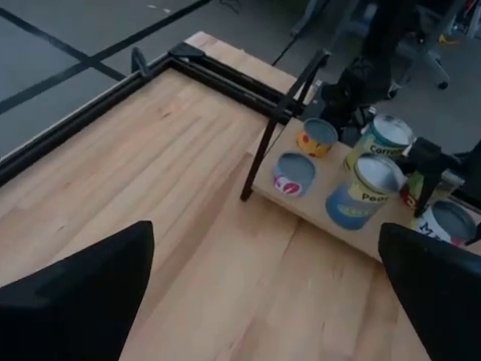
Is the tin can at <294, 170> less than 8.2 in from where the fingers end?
No
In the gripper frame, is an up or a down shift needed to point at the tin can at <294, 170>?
Down
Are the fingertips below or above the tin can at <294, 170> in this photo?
Below
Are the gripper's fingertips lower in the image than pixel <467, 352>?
No
